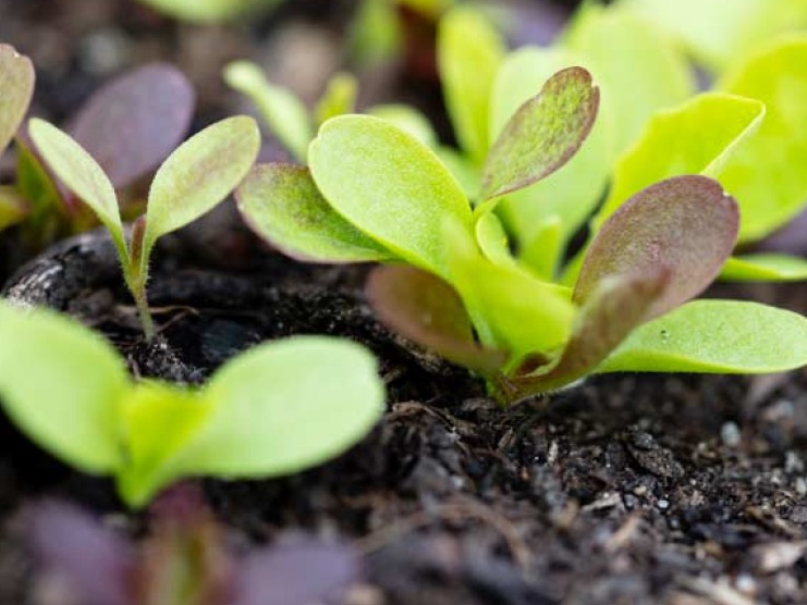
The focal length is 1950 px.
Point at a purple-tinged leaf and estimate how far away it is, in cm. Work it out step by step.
Location: (664, 241)
Endpoints: (572, 295), (736, 204)
Size in pixels = sqrt((736 - 572)^2 + (295 - 204)^2) = 188 px
Real size: about 1.5 cm
Distance = focal length * real size / size in pixels = 1950 * 1.5 / 188 = 15.6 cm
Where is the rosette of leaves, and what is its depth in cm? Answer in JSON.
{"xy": [632, 223], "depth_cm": 15.9}
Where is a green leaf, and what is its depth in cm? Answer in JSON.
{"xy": [719, 341], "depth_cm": 16.2}
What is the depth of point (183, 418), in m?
0.144
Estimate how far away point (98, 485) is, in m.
0.153
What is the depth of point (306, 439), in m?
0.143
